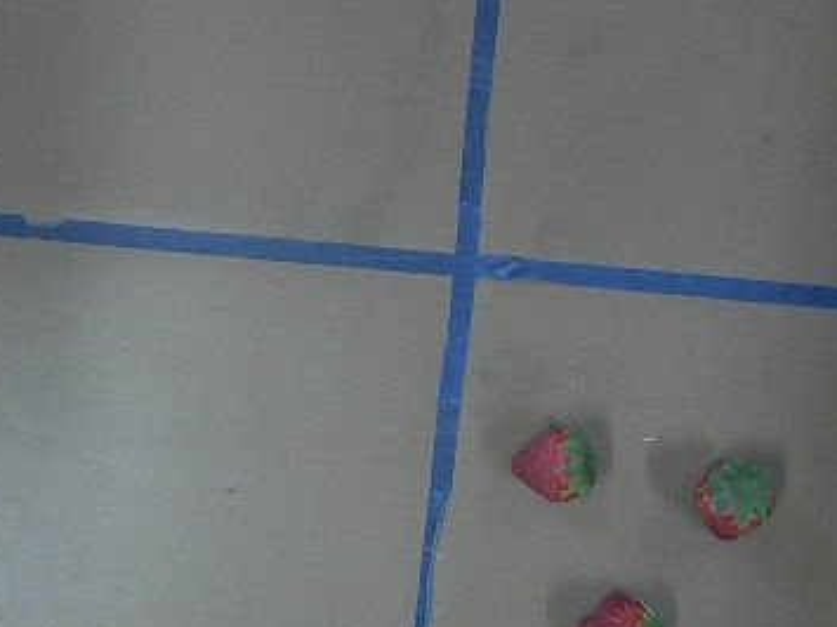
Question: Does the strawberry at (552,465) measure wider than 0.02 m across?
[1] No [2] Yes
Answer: [2]

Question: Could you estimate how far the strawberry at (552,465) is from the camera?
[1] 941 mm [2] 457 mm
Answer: [2]

